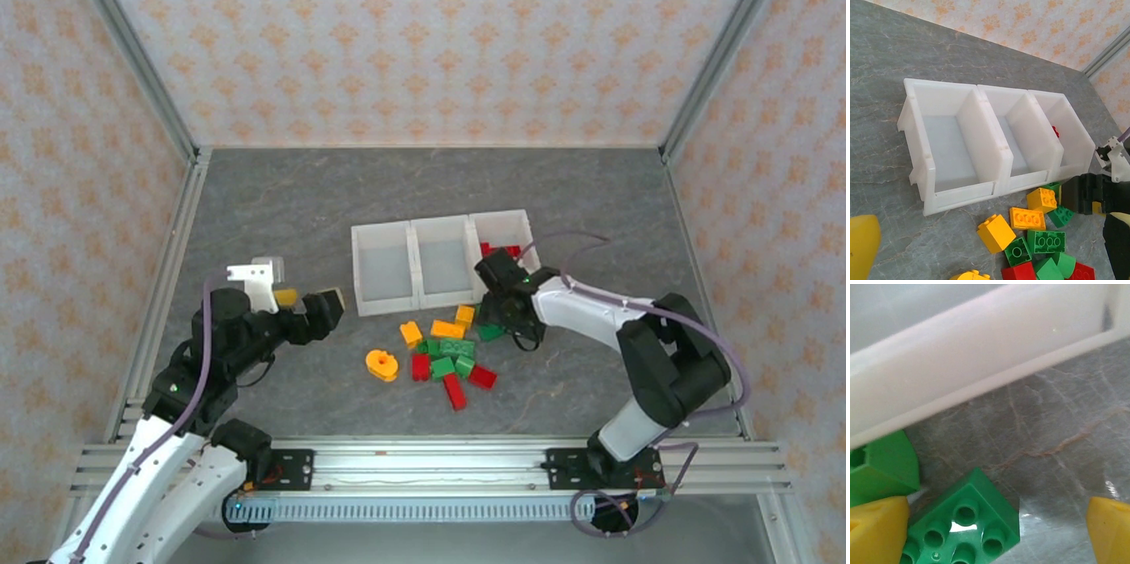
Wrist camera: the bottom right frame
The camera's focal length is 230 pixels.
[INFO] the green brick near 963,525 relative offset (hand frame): 1.3 centimetres left, 0.0 centimetres down, 0.9 centimetres back
